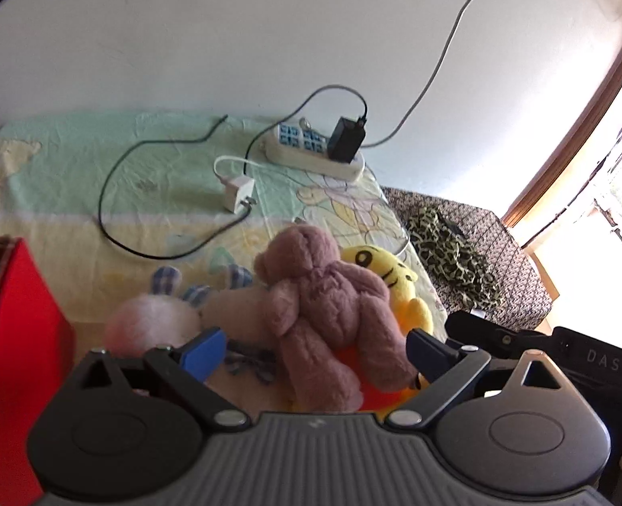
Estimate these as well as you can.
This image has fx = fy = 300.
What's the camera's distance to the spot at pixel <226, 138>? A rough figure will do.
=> 464 millimetres
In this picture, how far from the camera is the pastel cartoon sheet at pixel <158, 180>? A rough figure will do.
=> 352 millimetres
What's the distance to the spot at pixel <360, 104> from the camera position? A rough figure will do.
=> 574 millimetres
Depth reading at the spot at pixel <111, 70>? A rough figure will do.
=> 357 millimetres
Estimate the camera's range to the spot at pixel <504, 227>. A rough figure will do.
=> 996 millimetres
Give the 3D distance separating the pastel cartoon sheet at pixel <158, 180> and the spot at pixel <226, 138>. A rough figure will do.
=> 159 millimetres
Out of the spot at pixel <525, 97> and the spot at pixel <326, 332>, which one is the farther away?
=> the spot at pixel <525, 97>
